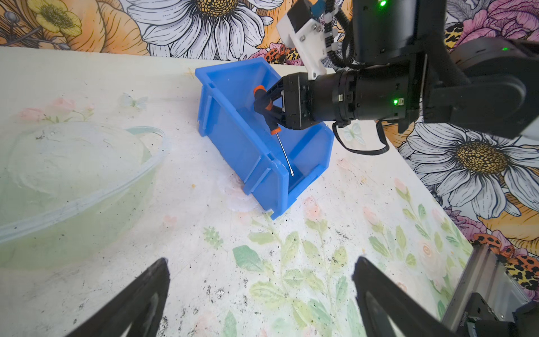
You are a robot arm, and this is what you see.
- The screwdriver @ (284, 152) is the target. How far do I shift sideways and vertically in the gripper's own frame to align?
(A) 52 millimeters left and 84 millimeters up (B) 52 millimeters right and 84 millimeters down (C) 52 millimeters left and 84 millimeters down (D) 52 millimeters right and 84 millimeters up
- B
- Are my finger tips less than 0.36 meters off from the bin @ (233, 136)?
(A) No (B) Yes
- B
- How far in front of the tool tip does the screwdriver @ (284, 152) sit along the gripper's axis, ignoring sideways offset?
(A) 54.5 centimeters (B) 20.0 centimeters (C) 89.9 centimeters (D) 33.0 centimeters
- D
